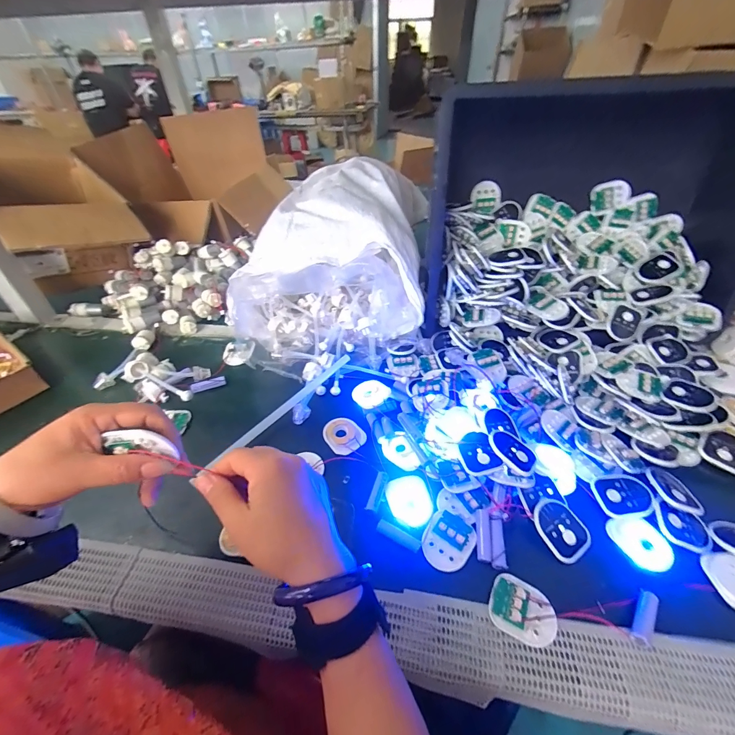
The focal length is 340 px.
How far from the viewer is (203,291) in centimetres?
64.7

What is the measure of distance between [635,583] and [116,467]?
1.591ft

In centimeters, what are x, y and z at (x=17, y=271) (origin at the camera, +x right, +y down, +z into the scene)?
(-66.6, -18.2, 65.5)

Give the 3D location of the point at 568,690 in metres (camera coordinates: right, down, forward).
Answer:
(0.169, 0.272, 0.289)

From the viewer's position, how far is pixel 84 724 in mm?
202

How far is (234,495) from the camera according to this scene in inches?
10.32

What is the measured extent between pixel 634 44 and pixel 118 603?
9.687 ft

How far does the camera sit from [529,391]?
19.52 inches

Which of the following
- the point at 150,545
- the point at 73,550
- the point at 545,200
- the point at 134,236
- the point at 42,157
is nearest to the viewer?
the point at 73,550

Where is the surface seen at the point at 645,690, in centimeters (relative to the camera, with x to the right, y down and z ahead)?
(23.1, 26.9, 28.7)

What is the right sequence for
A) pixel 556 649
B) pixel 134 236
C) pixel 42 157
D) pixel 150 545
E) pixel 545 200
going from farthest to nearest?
pixel 42 157, pixel 134 236, pixel 545 200, pixel 150 545, pixel 556 649

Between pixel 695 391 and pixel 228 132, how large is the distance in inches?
49.41

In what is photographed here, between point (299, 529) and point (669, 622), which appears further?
point (669, 622)

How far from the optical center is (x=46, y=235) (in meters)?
0.594

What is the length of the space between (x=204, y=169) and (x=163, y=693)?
1270mm

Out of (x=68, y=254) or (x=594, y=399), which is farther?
(x=68, y=254)

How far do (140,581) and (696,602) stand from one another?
0.548 m

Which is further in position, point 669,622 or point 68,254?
point 68,254

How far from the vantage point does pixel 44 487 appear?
0.243 m

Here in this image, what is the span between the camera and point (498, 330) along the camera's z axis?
58.2 centimetres

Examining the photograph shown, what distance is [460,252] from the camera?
557mm

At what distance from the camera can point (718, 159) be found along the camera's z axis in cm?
54.2

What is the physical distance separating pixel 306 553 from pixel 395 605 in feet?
0.528
